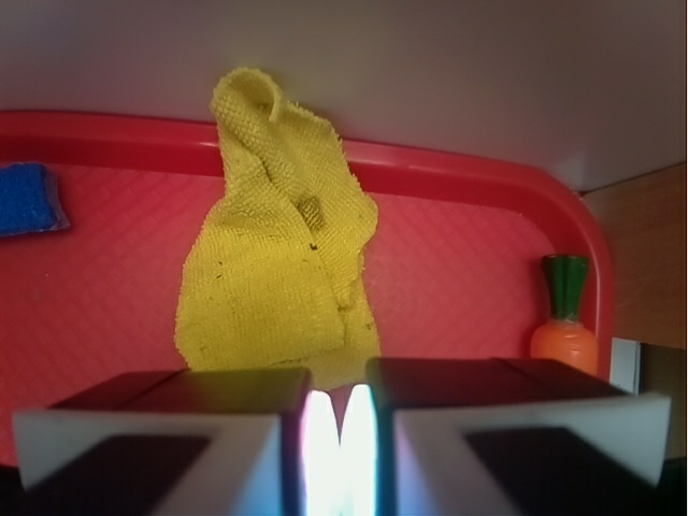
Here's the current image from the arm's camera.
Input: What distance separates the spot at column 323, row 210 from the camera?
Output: Approx. 15.0 cm.
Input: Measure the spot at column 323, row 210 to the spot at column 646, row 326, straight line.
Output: Approx. 16.5 cm.
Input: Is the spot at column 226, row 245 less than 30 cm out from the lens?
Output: Yes.
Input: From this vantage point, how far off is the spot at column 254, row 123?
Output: Approx. 13.0 cm.
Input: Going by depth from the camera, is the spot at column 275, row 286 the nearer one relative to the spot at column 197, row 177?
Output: Yes.
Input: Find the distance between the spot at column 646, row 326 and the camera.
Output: Approx. 15.7 cm.
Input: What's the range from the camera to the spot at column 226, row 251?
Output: Approx. 14.4 cm.
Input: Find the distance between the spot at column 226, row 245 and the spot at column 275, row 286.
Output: Approx. 2.8 cm.
